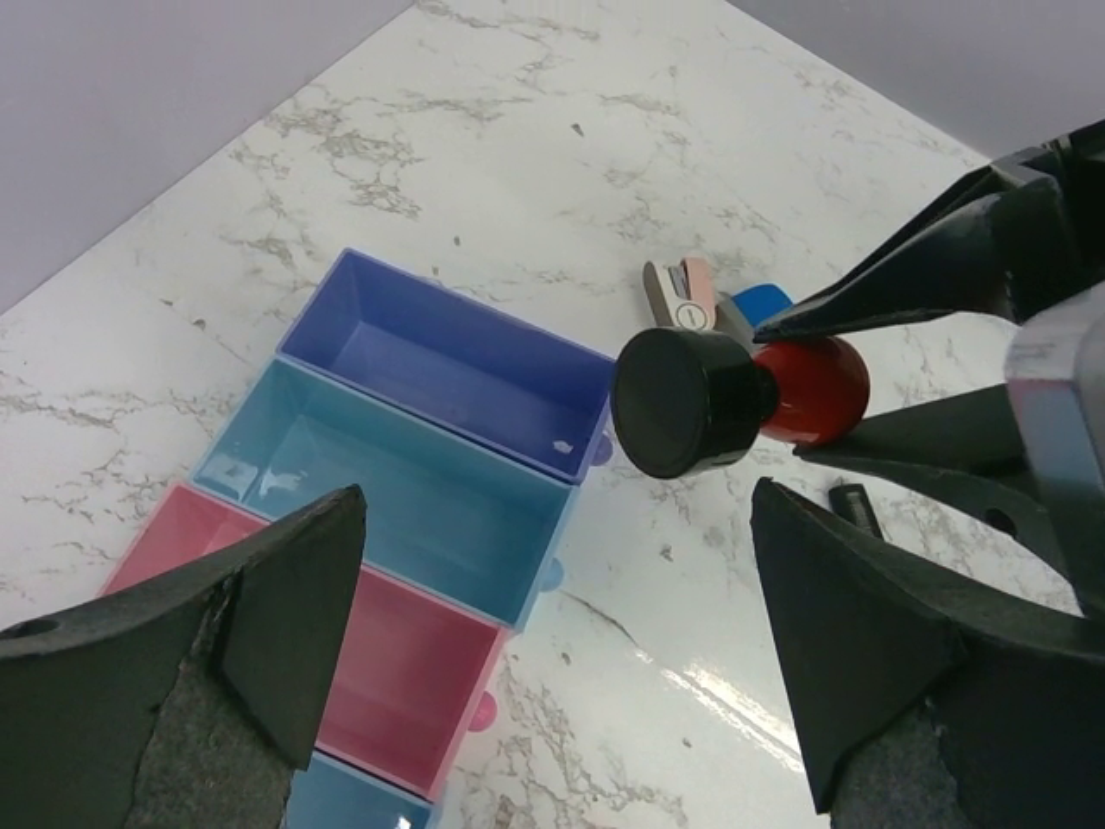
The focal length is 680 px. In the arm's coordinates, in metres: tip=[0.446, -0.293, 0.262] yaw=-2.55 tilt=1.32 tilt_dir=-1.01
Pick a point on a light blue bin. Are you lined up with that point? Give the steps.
Light blue bin: pixel (335, 795)
Going straight down, the gripper lands at: (518, 618)
Gap right in the image: about -0.085 m
Gap up in the image: about -0.076 m
Image right, in the arm's axes = (cos(yaw), sin(yaw)) = (cos(-2.55), sin(-2.55)) = (-0.830, -0.558)
Image up, in the arm's axes = (-sin(yaw), cos(yaw)) = (0.558, -0.830)
Move = gap right * image right + gap up * image up = -0.085 * (-0.830, -0.558) + (-0.076) * (0.558, -0.830) = (0.028, 0.111) m
New position = tip + move = (0.446, -0.293) + (0.028, 0.111) = (0.474, -0.182) m
Distance to move = sqrt(0.028^2 + 0.111^2) = 0.114 m
Lined up (within 0.02 m)? 0.114 >= 0.02, so no
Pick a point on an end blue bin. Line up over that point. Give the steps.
End blue bin: pixel (385, 332)
Going straight down, the gripper lands at: (518, 618)
Gap right in the image: about -0.086 m
Gap up in the image: about 0.183 m
Image right, in the arm's axes = (cos(yaw), sin(yaw)) = (cos(-2.55), sin(-2.55)) = (-0.830, -0.558)
Image up, in the arm's axes = (-sin(yaw), cos(yaw)) = (0.558, -0.830)
Move = gap right * image right + gap up * image up = -0.086 * (-0.830, -0.558) + 0.183 * (0.558, -0.830) = (0.173, -0.104) m
New position = tip + move = (0.446, -0.293) + (0.173, -0.104) = (0.619, -0.397) m
Distance to move = sqrt(0.173^2 + (-0.104)^2) = 0.202 m
Already lined up (within 0.02 m)? 0.202 >= 0.02, so no
